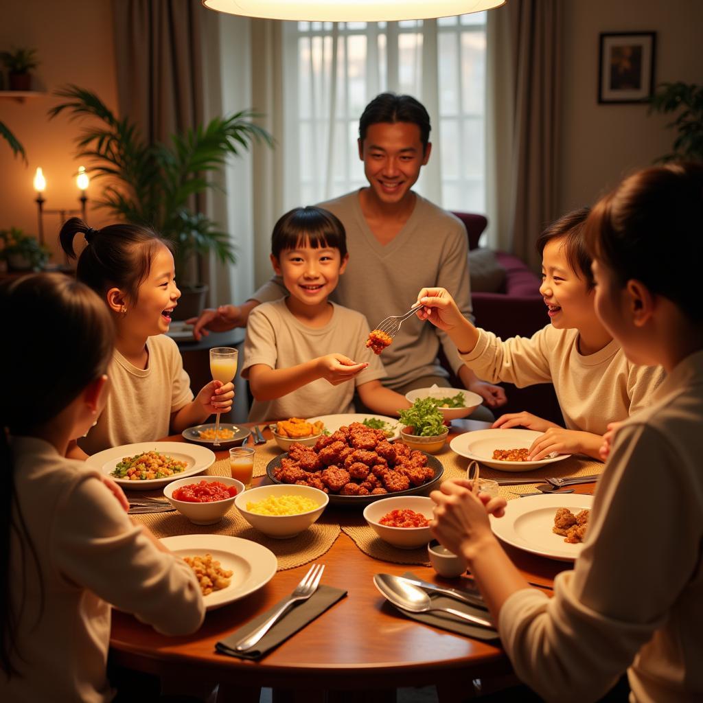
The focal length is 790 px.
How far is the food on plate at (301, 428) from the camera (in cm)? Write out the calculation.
Opposite edges: (274, 428), (324, 428)
Actual size parallel to the image plane ≈ 13.4 cm
Size in pixels = 324 - 274 = 50 px
Depth = focal length · actual size / size in pixels = 790 · 13.4 / 50 = 211.7 cm
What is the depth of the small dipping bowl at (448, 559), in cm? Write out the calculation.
Opposite edges: (428, 546), (465, 572)
Actual size parallel to the image plane ≈ 8.4 cm
Size in pixels = √((465 - 428)² + (572 - 546)²) = 45 px
Depth = focal length · actual size / size in pixels = 790 · 8.4 / 45 = 147.5 cm
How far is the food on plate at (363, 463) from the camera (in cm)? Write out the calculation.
Opposite edges: (275, 468), (432, 468)
Actual size parallel to the image plane ≈ 36.2 cm
Size in pixels = 432 - 275 = 157 px
Depth = focal length · actual size / size in pixels = 790 · 36.2 / 157 = 182.2 cm
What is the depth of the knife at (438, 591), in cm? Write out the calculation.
Opposite edges: (402, 580), (485, 603)
Actual size parallel to the image plane ≈ 15.0 cm
Size in pixels = √((485 - 402)² + (603 - 580)²) = 86 px
Depth = focal length · actual size / size in pixels = 790 · 15.0 / 86 = 137.8 cm
